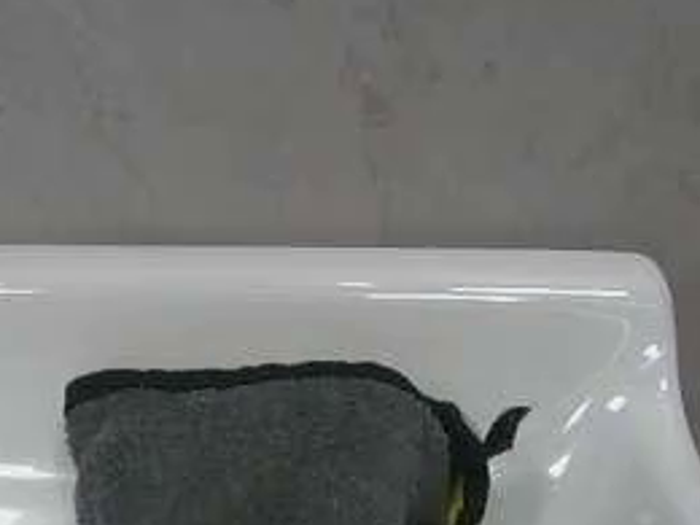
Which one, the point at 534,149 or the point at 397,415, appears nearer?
the point at 397,415

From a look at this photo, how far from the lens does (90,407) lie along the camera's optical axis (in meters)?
0.24

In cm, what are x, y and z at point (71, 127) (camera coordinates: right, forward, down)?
(-6.9, 26.5, -3.3)

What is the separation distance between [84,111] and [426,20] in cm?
8.6

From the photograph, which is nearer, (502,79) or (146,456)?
(146,456)

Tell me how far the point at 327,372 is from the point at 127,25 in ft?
0.31

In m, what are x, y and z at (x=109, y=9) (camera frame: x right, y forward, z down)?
(-0.057, 0.254, -0.059)

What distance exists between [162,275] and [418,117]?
75 millimetres

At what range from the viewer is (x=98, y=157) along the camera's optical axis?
268 mm

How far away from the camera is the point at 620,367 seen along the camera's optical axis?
256 mm

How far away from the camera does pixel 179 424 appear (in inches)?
9.03

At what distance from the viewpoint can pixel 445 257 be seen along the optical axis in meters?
0.27

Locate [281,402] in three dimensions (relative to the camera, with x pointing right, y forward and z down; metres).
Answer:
(-0.015, 0.232, 0.031)

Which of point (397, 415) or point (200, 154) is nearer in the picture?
point (397, 415)

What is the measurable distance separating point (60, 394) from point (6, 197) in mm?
54

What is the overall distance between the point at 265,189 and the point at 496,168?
0.193 feet

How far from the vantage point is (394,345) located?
258mm

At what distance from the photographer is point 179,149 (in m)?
0.27

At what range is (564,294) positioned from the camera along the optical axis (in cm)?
26.6

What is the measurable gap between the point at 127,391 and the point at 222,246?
2.01 inches

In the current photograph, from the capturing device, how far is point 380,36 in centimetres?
26.0
